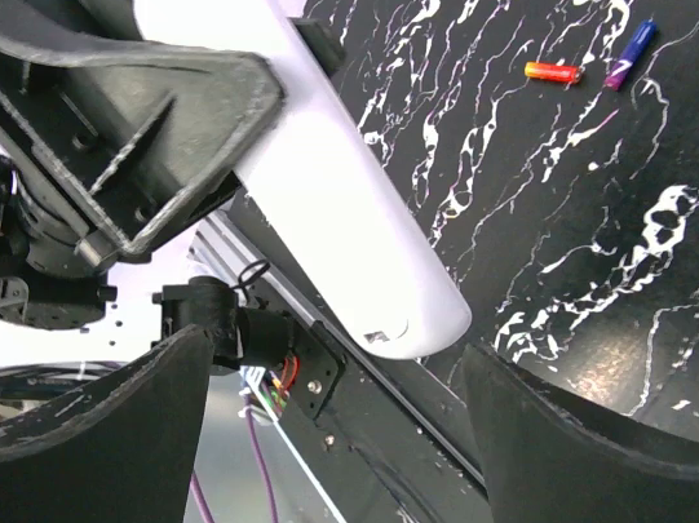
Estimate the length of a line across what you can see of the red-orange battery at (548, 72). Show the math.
True span ~ 4.4 cm
Opposite edges: (524, 70), (581, 76)
Span in pixels = sqrt((581 - 524)**2 + (76 - 70)**2) = 57 px
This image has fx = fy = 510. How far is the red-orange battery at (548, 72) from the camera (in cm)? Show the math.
Depth = focal length * true span / span in pixels = 510 * 4.4 / 57 = 39.4 cm
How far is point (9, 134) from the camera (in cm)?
16.9
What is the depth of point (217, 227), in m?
0.740
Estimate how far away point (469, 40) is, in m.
0.444
